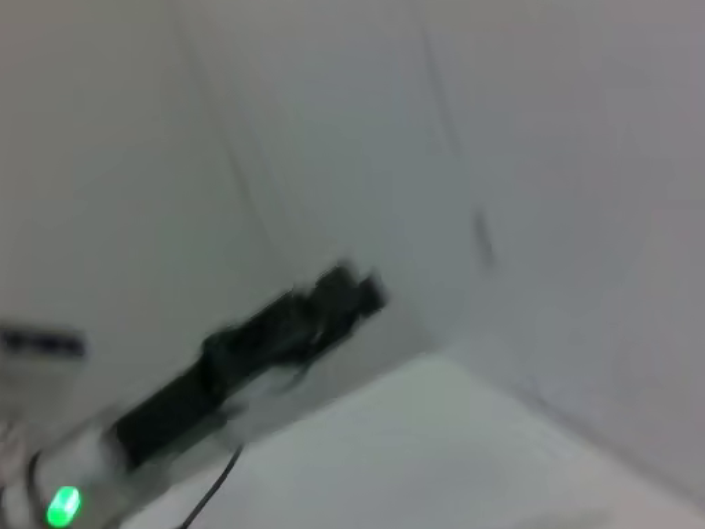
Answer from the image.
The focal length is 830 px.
Operator: Give me the difference in range between the spot at pixel (482, 244) and the spot at pixel (632, 524), the first being farther.
Robot: approx. 9.8 centimetres
